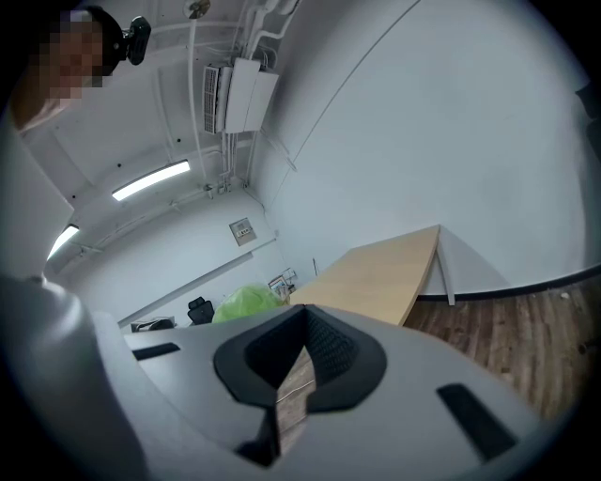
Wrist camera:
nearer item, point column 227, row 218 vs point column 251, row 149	point column 251, row 149
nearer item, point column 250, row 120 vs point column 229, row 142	point column 250, row 120
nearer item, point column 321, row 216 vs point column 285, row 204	point column 321, row 216
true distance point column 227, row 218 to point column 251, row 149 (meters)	1.52
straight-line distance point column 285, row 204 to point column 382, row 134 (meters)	1.76
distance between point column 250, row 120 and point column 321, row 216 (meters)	1.56
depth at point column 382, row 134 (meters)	0.82
